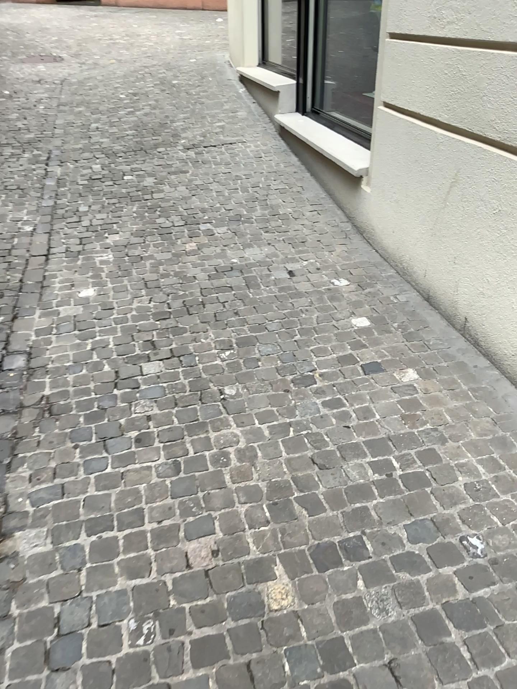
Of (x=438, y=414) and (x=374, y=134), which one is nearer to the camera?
(x=438, y=414)

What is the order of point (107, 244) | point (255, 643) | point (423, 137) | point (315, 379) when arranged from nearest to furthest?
1. point (255, 643)
2. point (315, 379)
3. point (423, 137)
4. point (107, 244)

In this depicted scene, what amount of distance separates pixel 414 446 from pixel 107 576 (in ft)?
3.87

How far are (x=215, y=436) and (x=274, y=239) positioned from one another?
206cm

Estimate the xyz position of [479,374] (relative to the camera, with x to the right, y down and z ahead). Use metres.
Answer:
(0.99, 0.17, 2.56)

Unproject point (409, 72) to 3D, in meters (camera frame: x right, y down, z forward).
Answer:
(0.83, -1.44, 3.12)

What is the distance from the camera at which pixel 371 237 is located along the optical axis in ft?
12.9

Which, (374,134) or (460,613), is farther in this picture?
(374,134)

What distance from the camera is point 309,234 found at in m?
4.11

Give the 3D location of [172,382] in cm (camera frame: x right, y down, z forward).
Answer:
(-39, 21, 261)

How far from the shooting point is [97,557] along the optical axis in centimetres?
180

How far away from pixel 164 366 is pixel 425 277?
4.99 ft

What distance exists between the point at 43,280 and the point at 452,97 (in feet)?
8.35

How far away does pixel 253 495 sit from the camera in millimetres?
2008

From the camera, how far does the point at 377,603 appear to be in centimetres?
163

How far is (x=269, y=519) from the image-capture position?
1.91 meters

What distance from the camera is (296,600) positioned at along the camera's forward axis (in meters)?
1.65

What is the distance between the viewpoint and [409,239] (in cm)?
331

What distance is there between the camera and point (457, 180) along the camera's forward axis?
2.74 meters

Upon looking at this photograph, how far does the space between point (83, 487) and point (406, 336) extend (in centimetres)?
169

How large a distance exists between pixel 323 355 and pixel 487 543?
1.19 metres

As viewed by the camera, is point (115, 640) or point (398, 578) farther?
point (398, 578)

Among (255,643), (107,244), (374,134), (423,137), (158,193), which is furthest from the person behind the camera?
(158,193)
